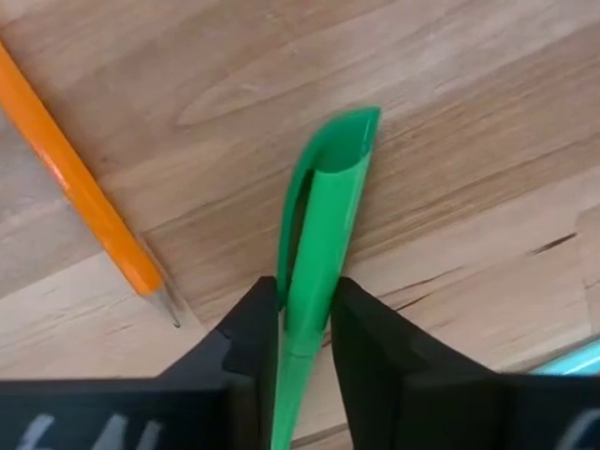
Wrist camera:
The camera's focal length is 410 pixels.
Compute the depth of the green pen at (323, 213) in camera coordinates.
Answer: 0.095 m
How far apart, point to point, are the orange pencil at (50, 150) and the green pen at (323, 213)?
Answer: 0.062 m
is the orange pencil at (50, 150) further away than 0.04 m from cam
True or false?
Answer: True
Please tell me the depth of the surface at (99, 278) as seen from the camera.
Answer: 0.105 m
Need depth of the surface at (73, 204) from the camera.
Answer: 0.090 m
